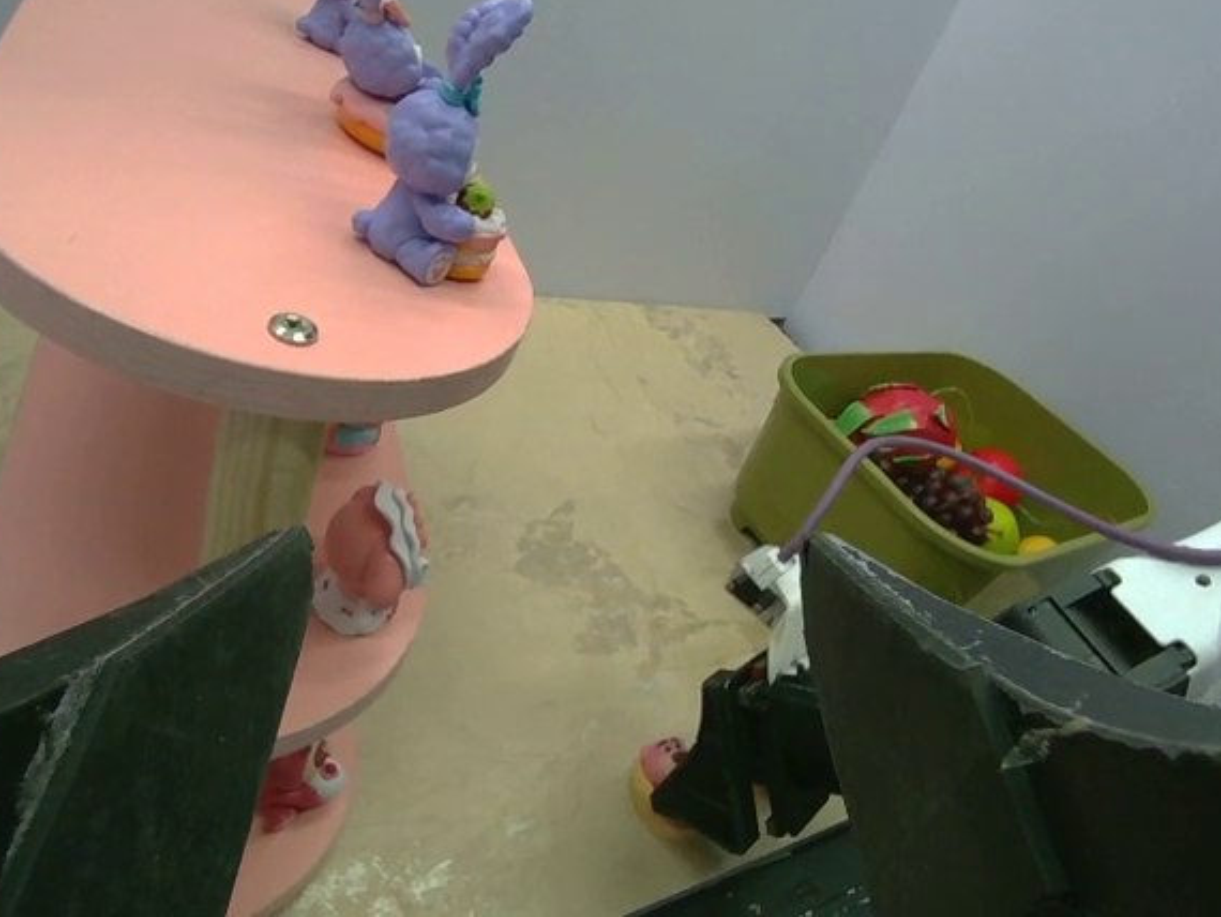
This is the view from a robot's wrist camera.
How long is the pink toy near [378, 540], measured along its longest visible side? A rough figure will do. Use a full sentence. The true length of the pink toy near [378, 540], not its pixel size, is 7 cm.
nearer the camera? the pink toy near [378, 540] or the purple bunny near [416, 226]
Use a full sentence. Between the pink toy near [378, 540] and the purple bunny near [416, 226], the lens is nearest to the purple bunny.
